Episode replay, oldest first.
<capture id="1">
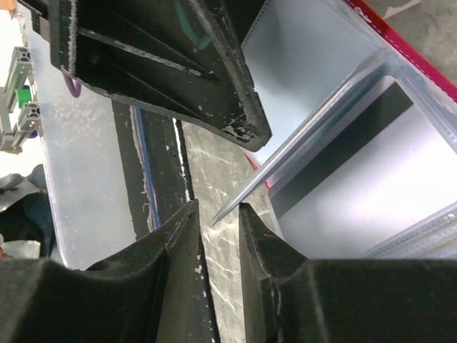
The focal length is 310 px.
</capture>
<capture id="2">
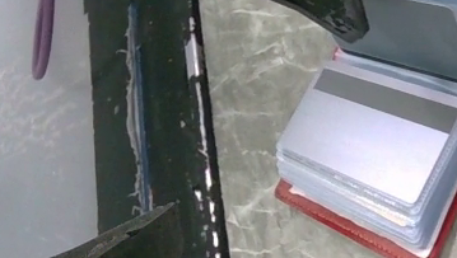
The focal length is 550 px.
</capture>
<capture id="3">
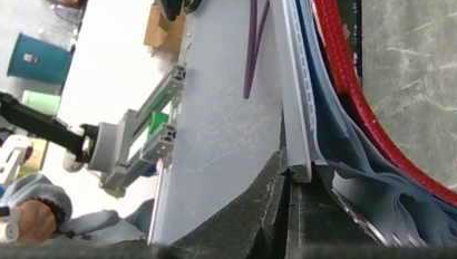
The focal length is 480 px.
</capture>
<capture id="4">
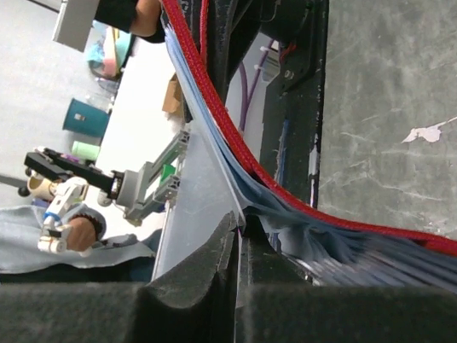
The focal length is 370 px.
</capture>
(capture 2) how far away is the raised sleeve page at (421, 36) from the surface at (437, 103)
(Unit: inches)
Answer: 1.3 in
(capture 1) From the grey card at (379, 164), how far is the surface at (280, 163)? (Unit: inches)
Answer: 1.8 in
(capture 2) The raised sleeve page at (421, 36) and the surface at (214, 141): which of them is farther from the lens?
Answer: the surface at (214, 141)
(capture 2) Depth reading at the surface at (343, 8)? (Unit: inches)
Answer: 8.8 in
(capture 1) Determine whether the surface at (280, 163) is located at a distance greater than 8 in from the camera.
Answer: no
